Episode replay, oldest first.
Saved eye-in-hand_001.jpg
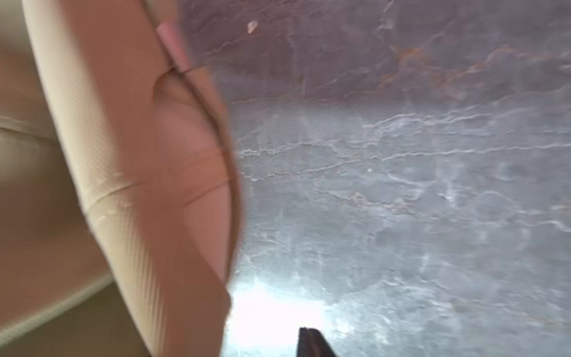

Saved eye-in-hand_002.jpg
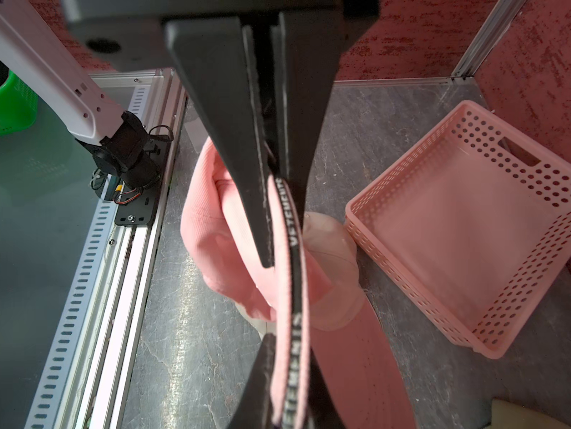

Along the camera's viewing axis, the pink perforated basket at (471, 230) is 0.436 m out.
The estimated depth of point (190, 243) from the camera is 0.153 m.
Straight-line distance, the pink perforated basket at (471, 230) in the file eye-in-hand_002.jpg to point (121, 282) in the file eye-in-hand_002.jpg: 0.624 m.
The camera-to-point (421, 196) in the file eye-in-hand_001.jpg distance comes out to 0.208 m.
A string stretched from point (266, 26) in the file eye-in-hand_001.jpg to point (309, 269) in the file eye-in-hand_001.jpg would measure 0.150 m.
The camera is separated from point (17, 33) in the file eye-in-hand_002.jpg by 0.232 m.
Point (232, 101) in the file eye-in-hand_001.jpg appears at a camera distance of 0.204 m.
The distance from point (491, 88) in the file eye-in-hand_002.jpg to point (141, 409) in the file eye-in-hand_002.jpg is 0.915 m.
